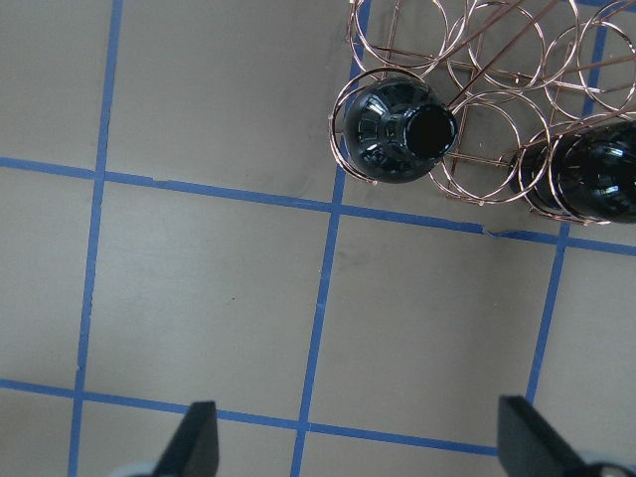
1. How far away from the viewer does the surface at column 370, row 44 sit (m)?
About 0.458 m.
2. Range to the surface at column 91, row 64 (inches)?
About 18.2 in.
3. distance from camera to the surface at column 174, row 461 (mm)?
About 111 mm.
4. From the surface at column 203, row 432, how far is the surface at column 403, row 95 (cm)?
About 23.6 cm.
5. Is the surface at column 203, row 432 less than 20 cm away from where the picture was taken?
Yes.
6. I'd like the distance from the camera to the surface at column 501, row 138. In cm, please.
About 46.6 cm.
